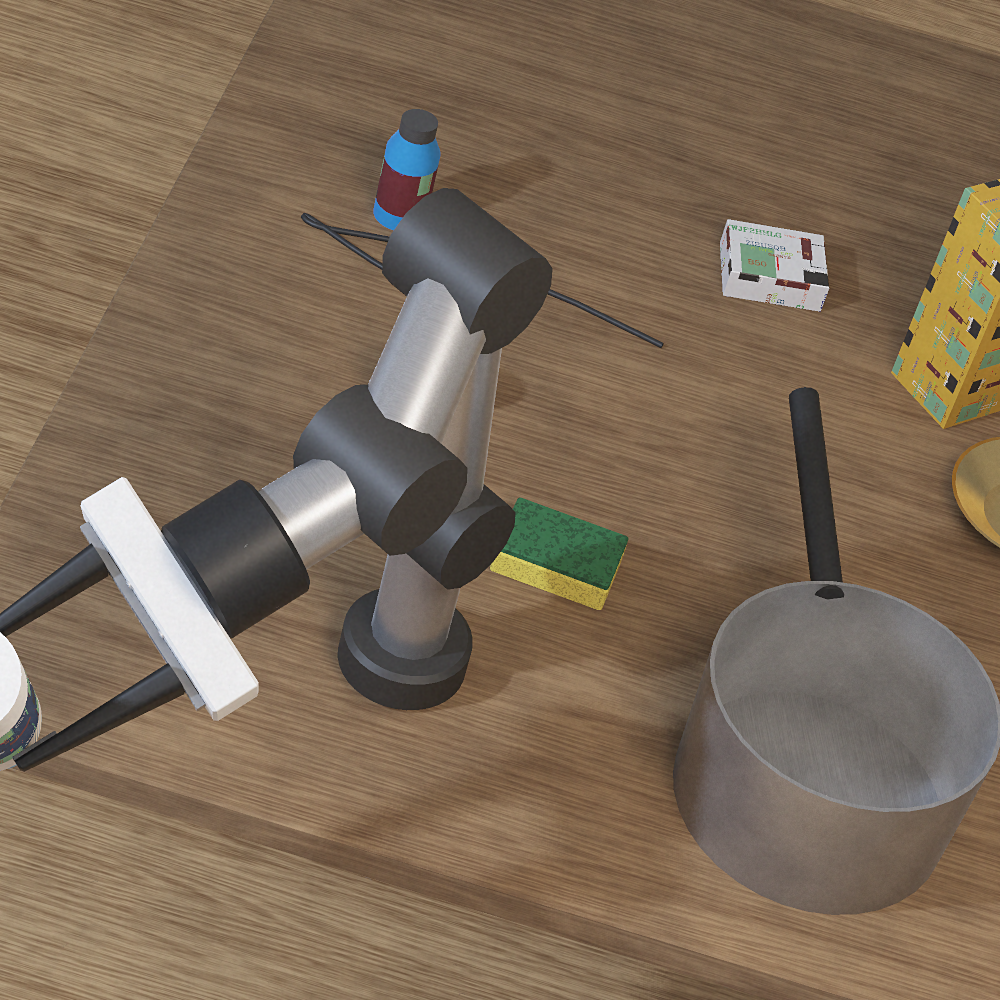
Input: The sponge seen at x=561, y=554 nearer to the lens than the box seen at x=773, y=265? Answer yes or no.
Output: Yes.
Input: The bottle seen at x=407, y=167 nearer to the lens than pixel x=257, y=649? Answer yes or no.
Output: No.
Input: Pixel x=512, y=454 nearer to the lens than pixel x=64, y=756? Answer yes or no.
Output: No.
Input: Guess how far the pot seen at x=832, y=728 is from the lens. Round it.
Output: 1.9 m.
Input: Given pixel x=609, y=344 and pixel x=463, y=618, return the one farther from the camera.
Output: Pixel x=609, y=344.
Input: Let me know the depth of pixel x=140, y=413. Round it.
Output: 2.0 m.
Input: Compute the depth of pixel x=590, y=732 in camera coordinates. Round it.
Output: 1.8 m.
